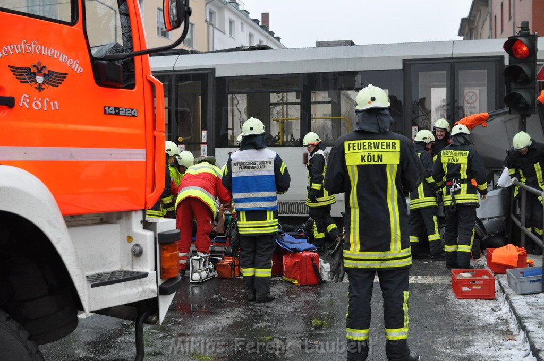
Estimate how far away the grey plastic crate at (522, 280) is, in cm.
580.1
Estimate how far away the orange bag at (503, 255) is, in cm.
680.5
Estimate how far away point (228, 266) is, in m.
7.570
